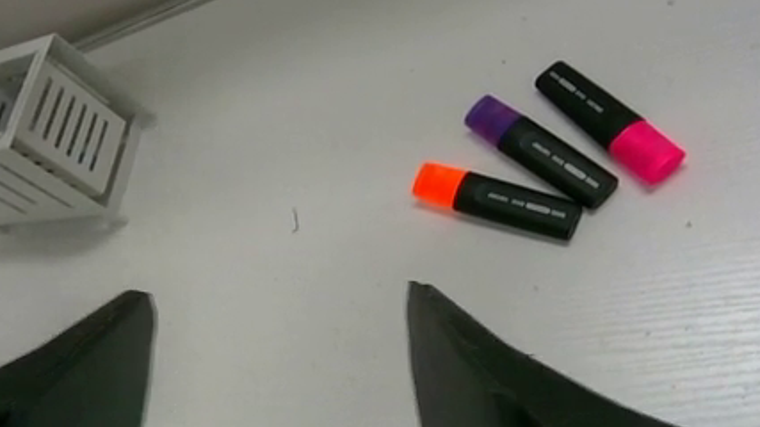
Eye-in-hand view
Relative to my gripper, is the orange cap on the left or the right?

right

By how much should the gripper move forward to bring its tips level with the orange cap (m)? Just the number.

0.222

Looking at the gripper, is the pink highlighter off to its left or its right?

right

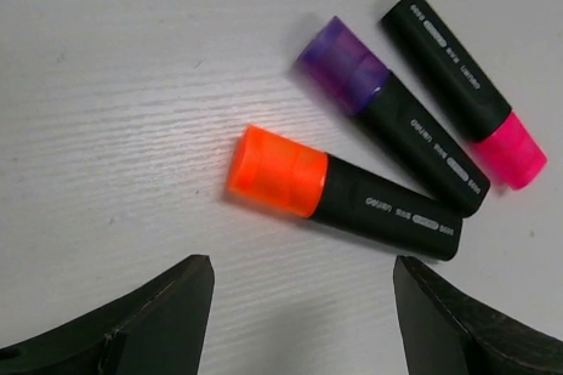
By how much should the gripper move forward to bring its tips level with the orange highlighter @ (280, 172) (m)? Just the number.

0.038

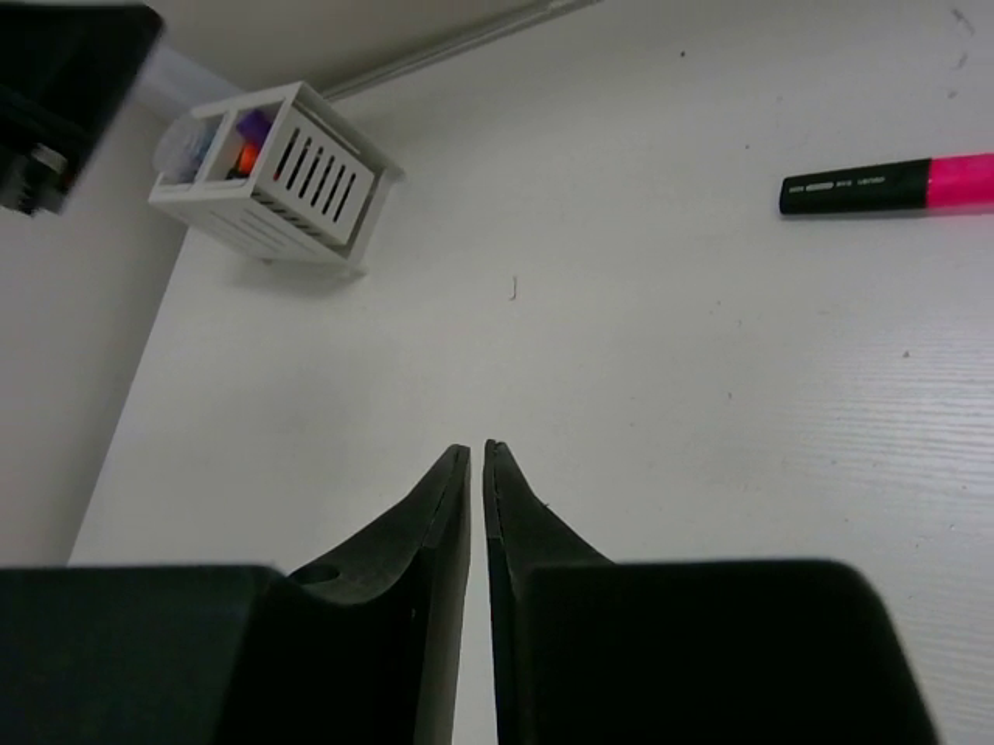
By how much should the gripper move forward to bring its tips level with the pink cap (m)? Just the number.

0.185

